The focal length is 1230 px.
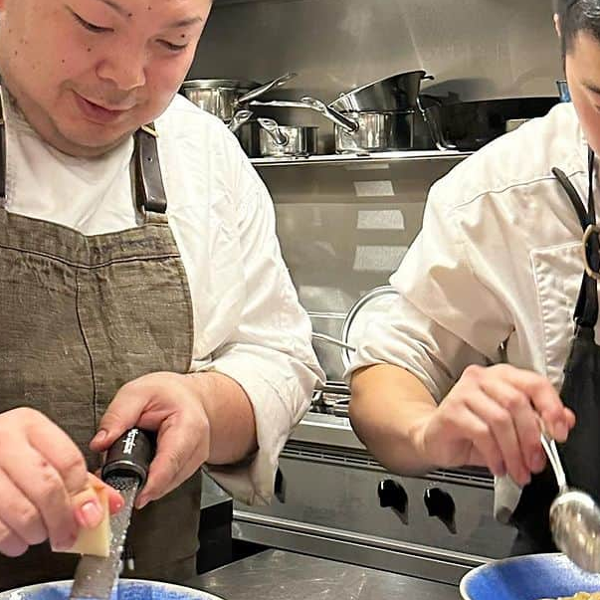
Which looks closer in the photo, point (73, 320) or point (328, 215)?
point (73, 320)

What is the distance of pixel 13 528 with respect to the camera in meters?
1.20

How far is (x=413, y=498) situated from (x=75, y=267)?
1.89 m

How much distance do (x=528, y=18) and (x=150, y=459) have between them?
8.86 feet

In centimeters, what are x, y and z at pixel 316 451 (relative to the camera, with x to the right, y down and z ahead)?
(5, 44, 359)

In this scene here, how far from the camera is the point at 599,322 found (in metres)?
1.84

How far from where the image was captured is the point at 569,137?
1.90m

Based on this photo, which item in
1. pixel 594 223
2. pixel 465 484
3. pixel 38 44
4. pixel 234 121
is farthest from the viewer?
pixel 234 121

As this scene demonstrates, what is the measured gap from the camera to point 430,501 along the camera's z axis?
129 inches

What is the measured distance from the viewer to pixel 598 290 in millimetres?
1839

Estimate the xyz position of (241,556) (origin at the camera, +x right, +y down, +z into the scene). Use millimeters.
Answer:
(-176, 763, 3716)

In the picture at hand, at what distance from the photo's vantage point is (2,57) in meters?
1.64

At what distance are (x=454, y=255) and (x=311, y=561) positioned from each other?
50cm

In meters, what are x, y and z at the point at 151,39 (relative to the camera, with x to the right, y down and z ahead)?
(-0.19, -0.33, 1.53)

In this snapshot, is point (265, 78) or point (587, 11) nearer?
point (587, 11)

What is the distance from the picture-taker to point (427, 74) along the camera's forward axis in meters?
3.97

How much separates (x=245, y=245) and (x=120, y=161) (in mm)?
238

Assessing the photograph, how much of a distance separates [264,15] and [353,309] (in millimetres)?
1211

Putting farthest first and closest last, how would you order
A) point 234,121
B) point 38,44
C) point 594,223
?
point 234,121, point 594,223, point 38,44

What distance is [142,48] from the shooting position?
5.01 feet

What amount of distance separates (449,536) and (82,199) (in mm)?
1908

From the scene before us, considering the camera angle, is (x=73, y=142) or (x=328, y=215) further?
(x=328, y=215)

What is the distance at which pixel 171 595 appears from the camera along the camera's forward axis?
1507 millimetres
